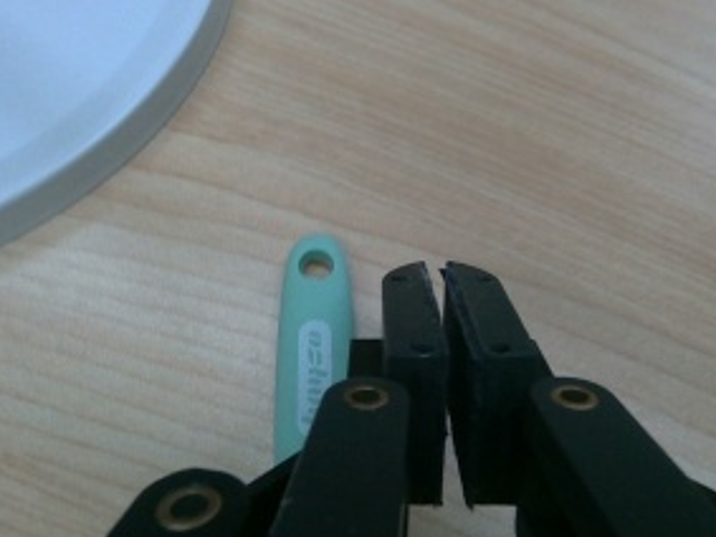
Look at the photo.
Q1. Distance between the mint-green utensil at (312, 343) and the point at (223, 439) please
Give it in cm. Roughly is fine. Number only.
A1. 3

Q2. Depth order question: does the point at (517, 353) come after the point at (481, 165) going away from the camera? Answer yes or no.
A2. no

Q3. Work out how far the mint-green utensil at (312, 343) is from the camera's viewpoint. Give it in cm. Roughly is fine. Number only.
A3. 12

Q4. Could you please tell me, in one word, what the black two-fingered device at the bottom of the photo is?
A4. Gripper

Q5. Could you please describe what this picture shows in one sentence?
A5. A black gripper is positioned over a light wood-grain surface, next to a mint-green handle with a hole in its end, with part of a pale round object in the upper left corner.

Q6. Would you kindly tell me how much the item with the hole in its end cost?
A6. Sorry, the photo can't show its price.

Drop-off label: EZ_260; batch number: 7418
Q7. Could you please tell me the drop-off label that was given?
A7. It is EZ_260.

